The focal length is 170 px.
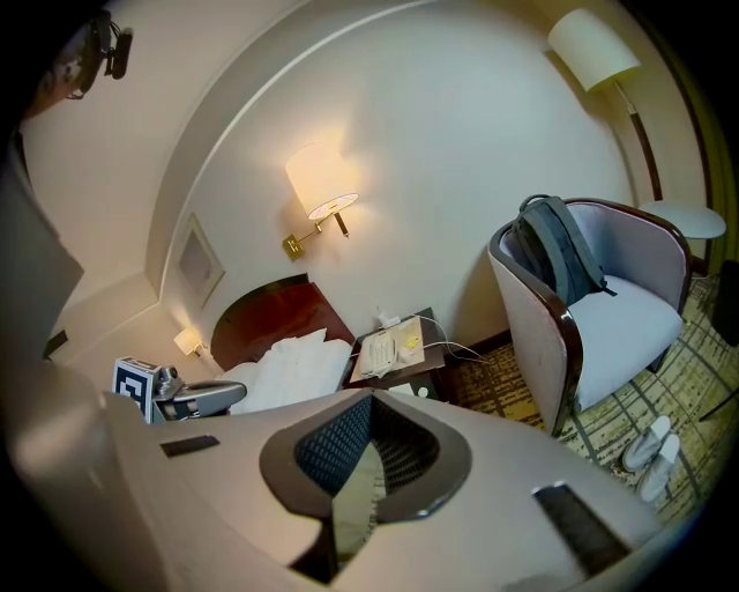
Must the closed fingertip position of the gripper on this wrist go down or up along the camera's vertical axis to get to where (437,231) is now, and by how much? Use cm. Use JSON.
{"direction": "up", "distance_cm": 38.5}

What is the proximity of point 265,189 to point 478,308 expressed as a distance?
1429mm

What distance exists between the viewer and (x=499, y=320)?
905 mm

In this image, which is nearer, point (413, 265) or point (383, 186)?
point (383, 186)

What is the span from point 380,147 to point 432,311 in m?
0.855

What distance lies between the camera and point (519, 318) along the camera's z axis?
1.768 feet

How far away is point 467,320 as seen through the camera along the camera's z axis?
3.106 feet

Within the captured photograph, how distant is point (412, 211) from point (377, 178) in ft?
0.766

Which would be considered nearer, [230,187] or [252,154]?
[252,154]

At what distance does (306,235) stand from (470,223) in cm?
86.2

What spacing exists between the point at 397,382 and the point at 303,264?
2.685 ft

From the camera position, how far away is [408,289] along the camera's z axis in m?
0.940

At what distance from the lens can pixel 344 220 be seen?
0.852 metres

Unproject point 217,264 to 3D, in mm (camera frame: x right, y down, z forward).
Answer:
(-1223, -290, 1149)

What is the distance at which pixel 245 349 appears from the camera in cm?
148.2

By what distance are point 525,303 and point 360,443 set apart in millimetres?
596

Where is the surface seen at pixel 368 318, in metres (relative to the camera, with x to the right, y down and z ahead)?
(0.004, 0.115, 1.066)

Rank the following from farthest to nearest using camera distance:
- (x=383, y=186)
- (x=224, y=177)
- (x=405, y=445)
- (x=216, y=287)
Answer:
1. (x=216, y=287)
2. (x=224, y=177)
3. (x=383, y=186)
4. (x=405, y=445)

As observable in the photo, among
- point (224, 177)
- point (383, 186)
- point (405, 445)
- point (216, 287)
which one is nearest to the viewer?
point (405, 445)

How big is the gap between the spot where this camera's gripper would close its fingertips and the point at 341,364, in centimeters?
90.7

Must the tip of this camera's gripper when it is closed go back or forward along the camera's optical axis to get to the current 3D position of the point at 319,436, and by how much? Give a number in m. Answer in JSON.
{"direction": "back", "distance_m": 0.042}

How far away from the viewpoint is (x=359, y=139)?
0.669 metres

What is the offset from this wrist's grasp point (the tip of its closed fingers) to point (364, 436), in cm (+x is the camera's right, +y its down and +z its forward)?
(0.5, 3.2, -1.4)

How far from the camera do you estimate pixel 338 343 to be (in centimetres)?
106.3

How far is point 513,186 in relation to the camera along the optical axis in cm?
61.2

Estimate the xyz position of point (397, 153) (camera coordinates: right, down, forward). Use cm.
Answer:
(13.8, -68.6, 67.1)
